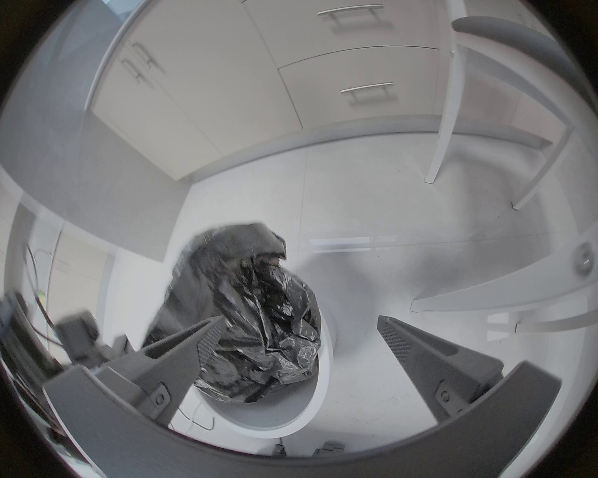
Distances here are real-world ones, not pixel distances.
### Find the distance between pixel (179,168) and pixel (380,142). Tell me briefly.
That's roughly 95.5 centimeters.

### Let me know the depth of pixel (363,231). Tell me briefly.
Its depth is about 41.6 centimeters.

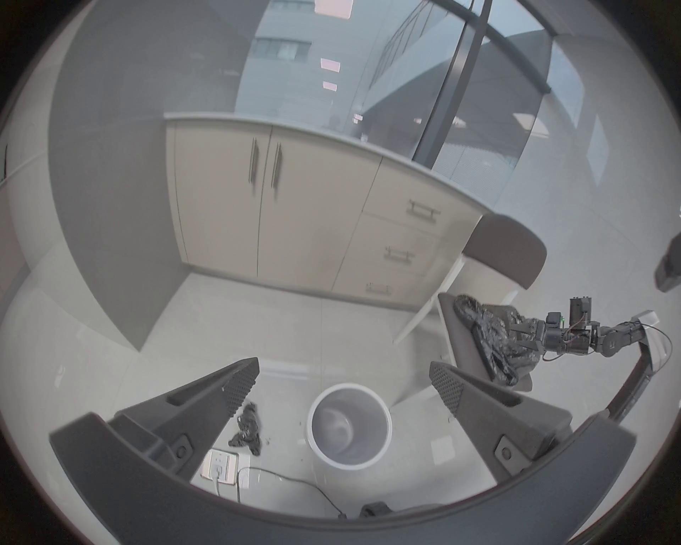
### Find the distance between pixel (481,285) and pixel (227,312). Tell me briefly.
That's roughly 146.4 centimeters.

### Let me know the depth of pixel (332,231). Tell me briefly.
Its depth is about 72.5 centimeters.

